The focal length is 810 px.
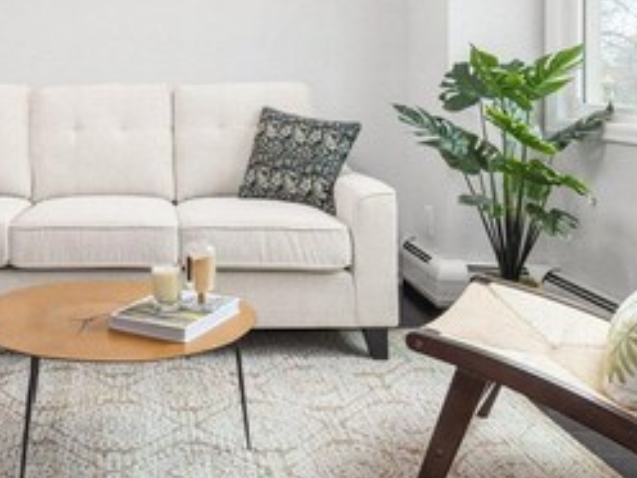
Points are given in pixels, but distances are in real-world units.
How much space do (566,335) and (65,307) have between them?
1280mm

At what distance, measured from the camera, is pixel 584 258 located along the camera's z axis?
3.66 m

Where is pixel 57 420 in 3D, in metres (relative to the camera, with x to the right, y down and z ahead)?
(-0.76, 0.53, 2.35)

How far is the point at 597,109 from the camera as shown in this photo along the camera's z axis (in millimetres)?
3555

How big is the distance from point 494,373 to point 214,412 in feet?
3.18

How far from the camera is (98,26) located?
383 centimetres

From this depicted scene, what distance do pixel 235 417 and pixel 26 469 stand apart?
65cm

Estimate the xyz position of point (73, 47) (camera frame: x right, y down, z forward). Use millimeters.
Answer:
(-1204, -939, 3810)

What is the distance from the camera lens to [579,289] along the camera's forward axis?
3.67 meters

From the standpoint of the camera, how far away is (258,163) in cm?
343

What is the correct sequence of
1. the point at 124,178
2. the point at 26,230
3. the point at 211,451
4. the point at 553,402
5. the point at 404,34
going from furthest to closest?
1. the point at 404,34
2. the point at 124,178
3. the point at 26,230
4. the point at 211,451
5. the point at 553,402

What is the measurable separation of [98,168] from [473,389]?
207 centimetres

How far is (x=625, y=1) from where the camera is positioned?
3408 mm

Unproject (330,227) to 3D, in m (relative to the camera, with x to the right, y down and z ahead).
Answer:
(0.02, -0.05, 3.00)

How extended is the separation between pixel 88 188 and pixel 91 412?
128cm

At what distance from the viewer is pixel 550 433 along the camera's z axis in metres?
2.57

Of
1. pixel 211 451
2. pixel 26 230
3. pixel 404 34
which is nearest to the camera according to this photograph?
pixel 211 451

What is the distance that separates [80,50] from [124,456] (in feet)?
7.59

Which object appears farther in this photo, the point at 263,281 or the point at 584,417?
the point at 263,281

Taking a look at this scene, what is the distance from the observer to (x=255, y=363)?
2944 mm

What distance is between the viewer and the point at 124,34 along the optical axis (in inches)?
152

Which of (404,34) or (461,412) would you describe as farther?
(404,34)

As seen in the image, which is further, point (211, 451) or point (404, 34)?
point (404, 34)
